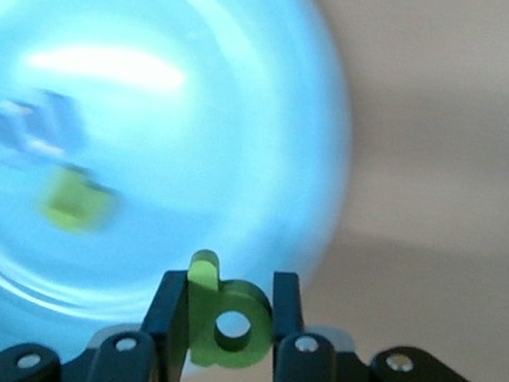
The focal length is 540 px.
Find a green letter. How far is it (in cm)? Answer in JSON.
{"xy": [77, 200], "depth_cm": 22.3}
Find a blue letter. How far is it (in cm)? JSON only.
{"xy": [28, 125], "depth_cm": 22.5}
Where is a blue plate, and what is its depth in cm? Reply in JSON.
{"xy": [259, 28], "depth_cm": 20.5}
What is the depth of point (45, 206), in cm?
22.4
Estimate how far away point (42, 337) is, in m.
0.219
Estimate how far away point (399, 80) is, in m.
0.216
